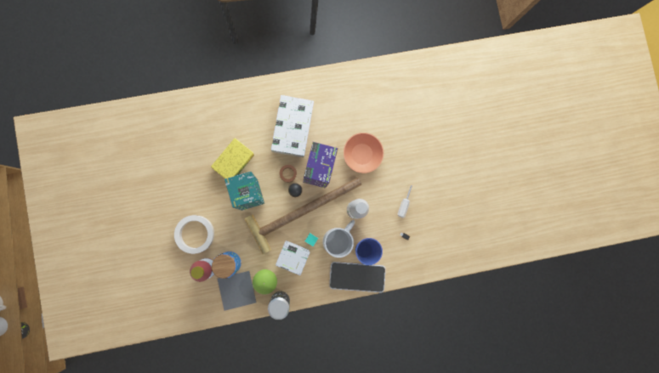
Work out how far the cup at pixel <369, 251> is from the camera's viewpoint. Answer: It's 1.31 m away.
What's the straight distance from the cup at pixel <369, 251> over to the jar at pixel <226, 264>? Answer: Roughly 0.40 m.
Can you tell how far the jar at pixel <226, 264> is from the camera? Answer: 1.17 m, roughly.
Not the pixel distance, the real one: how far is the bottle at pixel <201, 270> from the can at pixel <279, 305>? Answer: ~0.21 m
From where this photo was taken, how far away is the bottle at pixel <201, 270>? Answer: 1.15 m.
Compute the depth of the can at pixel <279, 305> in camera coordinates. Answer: It's 1.15 m away.
